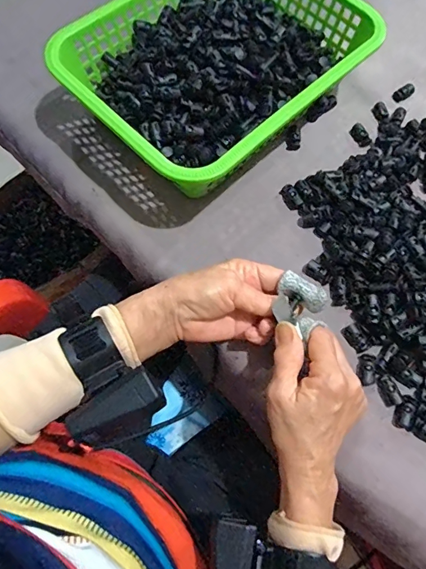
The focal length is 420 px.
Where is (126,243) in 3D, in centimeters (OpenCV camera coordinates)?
(-8.7, -4.1, 42.6)

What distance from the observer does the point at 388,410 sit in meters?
0.364

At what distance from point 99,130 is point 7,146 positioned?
11.4 cm

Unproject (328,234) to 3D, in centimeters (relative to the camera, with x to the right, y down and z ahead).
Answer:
(11.6, -5.1, 41.5)

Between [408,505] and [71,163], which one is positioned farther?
[71,163]

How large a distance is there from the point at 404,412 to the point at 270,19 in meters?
0.417

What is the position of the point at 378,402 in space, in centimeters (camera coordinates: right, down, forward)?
(14.7, 10.5, 36.6)

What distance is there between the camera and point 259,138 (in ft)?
1.226

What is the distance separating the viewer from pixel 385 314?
1.231 feet

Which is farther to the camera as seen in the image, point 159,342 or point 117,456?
point 117,456

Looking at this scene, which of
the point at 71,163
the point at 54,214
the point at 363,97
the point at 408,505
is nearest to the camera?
the point at 408,505

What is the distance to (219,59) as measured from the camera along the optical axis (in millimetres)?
419

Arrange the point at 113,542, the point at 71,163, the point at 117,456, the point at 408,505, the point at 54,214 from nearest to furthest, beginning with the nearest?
1. the point at 113,542
2. the point at 408,505
3. the point at 117,456
4. the point at 71,163
5. the point at 54,214

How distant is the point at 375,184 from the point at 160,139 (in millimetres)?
221

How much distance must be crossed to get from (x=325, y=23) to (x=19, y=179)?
626mm

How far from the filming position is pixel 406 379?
36.5cm

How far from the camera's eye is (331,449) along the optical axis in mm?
315

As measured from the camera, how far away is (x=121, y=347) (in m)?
0.333

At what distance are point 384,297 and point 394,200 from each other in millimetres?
110

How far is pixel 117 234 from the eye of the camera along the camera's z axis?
42.9 cm

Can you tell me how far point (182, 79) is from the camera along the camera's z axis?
420 mm

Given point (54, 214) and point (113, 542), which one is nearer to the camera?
point (113, 542)

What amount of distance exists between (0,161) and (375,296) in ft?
3.182
